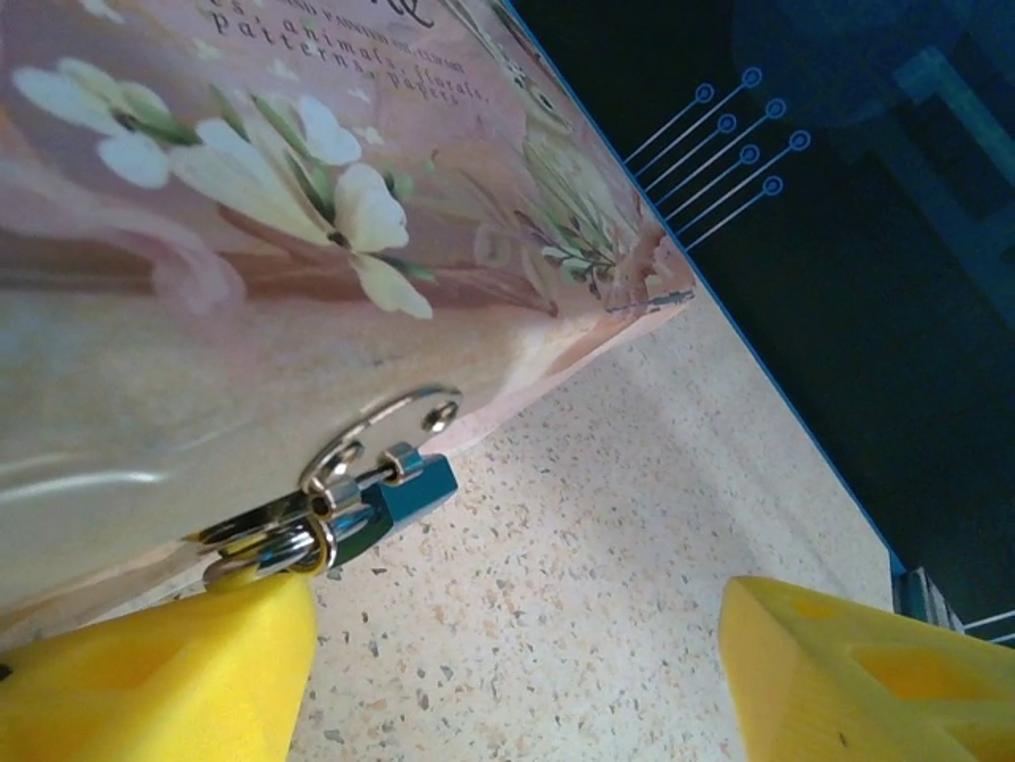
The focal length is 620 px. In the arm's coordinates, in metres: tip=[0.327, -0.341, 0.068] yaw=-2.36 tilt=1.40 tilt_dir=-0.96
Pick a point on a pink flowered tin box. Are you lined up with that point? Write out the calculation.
Pink flowered tin box: at (237, 205)
Where the gripper would land if it went straight down: (319, 708)
Offset right in the image ≈ -0.062 m
Offset up in the image ≈ 0.017 m
Image right, in the arm's axes = (cos(yaw), sin(yaw)) = (cos(-2.36), sin(-2.36)) = (-0.710, -0.704)
Image up, in the arm's axes = (-sin(yaw), cos(yaw)) = (0.704, -0.710)
Move = offset right × image right + offset up × image up = -0.062 × (-0.710, -0.704) + 0.017 × (0.704, -0.710) = (0.056, 0.032) m
Goal = tip + move = (0.327, -0.341) + (0.056, 0.032) = (0.383, -0.309) m
Distance to move = √(0.056² + 0.032²) = 0.064 m
Lined up (within 0.02 m)? 0.064 ≥ 0.02, so no
